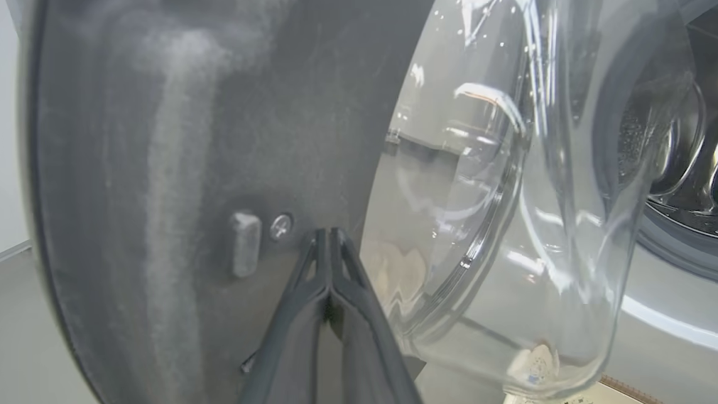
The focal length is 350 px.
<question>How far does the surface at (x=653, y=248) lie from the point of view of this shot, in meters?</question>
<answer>It's roughly 0.427 meters from the lens.</answer>
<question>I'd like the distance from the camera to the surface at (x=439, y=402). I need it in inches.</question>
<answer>It's about 22.6 inches away.</answer>
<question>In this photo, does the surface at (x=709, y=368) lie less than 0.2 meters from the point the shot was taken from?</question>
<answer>No</answer>
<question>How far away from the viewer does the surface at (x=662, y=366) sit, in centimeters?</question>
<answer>Around 45.4 centimeters.</answer>
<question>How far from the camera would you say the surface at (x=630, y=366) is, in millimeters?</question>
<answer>About 480 millimeters.</answer>
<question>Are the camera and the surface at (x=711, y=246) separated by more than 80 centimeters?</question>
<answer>No</answer>
